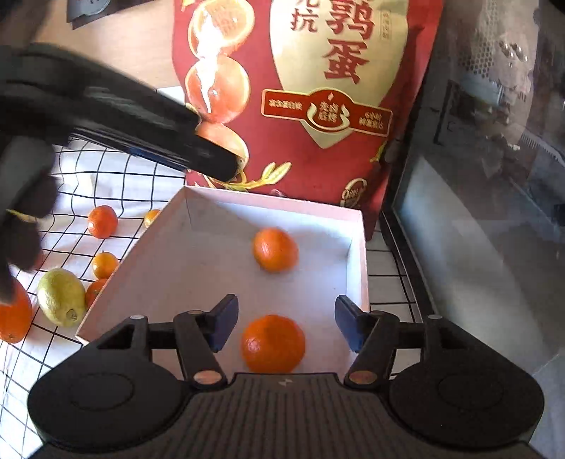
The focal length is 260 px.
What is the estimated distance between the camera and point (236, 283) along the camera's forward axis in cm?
26.7

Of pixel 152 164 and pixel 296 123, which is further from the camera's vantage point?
pixel 152 164

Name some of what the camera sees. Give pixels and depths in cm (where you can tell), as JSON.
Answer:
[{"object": "lemon", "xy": [61, 296]}, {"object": "tall red snack bag", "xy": [300, 88], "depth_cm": 20.6}, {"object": "white shallow box", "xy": [275, 203], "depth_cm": 27.0}, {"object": "glass-sided computer case", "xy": [476, 211]}]

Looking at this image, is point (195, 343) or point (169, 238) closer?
point (195, 343)

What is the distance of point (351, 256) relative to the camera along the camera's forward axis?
27.4 cm

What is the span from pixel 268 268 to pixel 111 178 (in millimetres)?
278

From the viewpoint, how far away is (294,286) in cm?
26.8

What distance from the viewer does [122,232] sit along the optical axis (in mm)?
316

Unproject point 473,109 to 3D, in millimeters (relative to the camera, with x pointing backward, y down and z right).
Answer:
(-211, -142, 211)

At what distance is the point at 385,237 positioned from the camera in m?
0.33

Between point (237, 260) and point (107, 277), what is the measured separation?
0.15m

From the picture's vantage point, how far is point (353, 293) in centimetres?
23.0

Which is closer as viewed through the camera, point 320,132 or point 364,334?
point 364,334

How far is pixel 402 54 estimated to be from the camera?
0.17 m

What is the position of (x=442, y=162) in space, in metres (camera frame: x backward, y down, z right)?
(-0.246, -0.083, 0.175)

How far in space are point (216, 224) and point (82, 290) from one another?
169mm

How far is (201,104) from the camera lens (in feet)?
0.81

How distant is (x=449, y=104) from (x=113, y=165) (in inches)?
18.43
